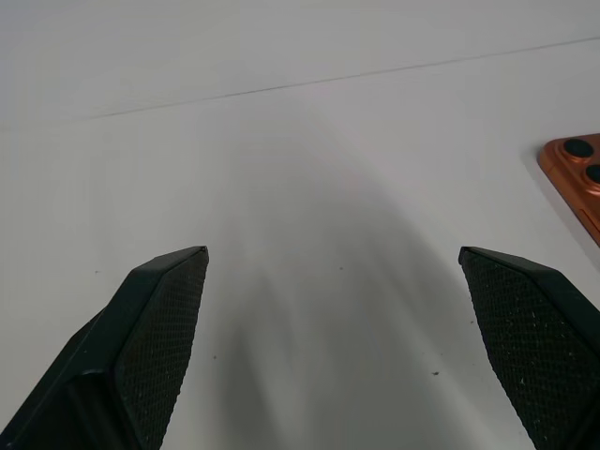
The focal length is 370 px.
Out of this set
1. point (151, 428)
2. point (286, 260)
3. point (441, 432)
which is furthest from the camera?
point (286, 260)

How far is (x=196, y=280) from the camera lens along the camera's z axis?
94mm

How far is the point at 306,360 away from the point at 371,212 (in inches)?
2.96

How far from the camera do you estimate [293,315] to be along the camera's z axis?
14.7 cm

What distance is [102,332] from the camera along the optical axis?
2.38 inches

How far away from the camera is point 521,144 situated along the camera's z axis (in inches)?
8.02

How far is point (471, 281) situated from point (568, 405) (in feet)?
0.125

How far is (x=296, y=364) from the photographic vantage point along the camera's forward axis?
13.6 centimetres

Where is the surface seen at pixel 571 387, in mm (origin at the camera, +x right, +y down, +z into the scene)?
(45, 27, 60)

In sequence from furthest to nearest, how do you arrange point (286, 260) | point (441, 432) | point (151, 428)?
point (286, 260) > point (441, 432) > point (151, 428)

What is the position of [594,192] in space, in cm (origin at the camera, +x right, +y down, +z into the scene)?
(13.5, -1.5, 16.6)

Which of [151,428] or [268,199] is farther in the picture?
[268,199]

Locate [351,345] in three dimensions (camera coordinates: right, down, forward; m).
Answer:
(0.019, 0.045, 0.139)

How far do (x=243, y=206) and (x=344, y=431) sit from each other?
106 mm

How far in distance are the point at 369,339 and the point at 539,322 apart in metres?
0.078

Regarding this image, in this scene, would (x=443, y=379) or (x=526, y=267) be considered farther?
(x=443, y=379)

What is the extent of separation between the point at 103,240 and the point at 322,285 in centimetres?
10.2

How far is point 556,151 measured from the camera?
184 mm

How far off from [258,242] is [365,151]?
0.078 m

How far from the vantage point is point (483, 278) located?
0.295 feet

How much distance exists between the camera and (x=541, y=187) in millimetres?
187

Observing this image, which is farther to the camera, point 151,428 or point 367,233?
point 367,233

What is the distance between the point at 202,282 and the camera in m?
0.100
